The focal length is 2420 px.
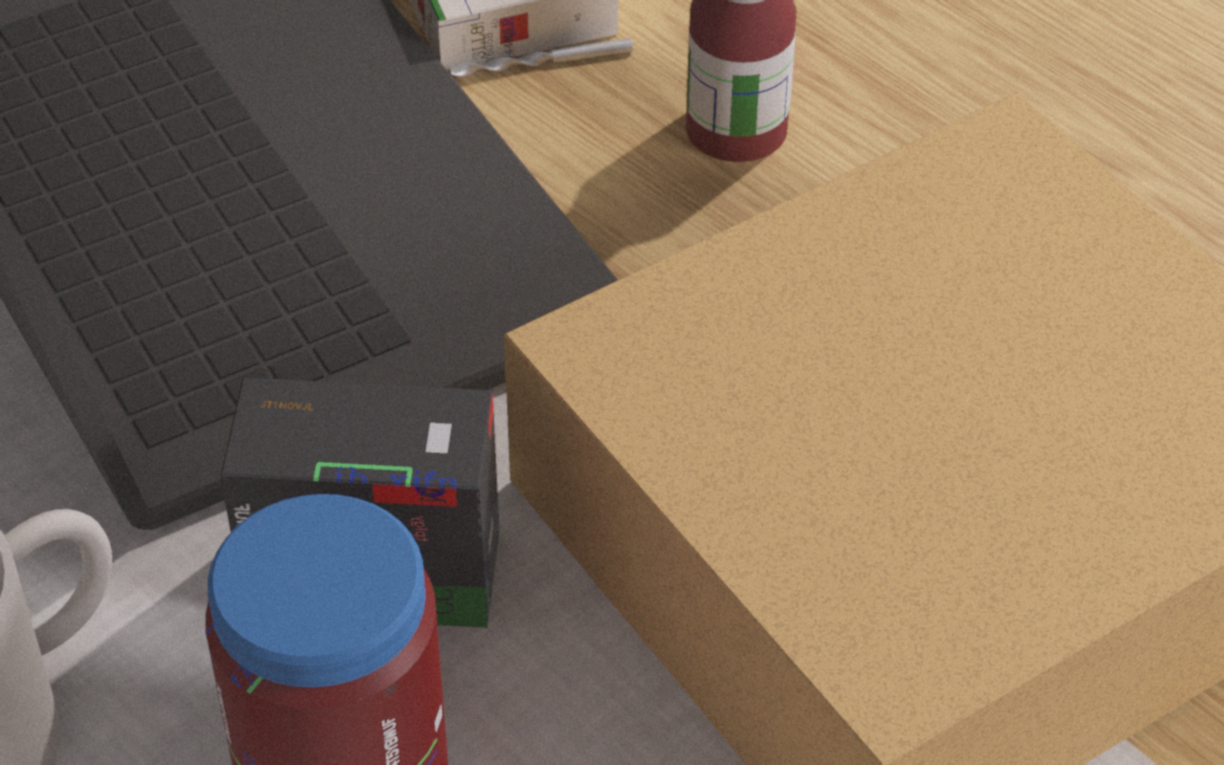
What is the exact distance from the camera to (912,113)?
1.070m

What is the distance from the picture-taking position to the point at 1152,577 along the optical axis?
791 mm

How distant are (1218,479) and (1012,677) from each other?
113 mm

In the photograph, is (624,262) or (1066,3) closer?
(624,262)

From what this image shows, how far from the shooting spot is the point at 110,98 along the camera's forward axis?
1051 millimetres

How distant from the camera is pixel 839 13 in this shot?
43.92 inches

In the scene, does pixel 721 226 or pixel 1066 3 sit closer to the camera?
pixel 721 226

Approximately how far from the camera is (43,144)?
1.031m

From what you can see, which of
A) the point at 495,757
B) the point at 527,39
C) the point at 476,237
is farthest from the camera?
the point at 527,39

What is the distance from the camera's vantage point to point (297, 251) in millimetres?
990

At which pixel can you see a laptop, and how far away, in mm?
[253, 221], 1002 mm

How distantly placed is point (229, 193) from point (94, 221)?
2.24 inches

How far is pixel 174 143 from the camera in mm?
1033

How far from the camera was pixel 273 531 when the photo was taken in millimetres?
750

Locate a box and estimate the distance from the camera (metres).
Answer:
(382,465), 0.825 metres

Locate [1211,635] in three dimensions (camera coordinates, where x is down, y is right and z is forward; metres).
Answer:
(0.087, 0.205, 0.829)

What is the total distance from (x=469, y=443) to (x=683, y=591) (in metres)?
0.089

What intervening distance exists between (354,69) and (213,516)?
0.809ft

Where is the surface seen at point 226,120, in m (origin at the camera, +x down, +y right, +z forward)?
(-0.112, -0.166, 1.042)
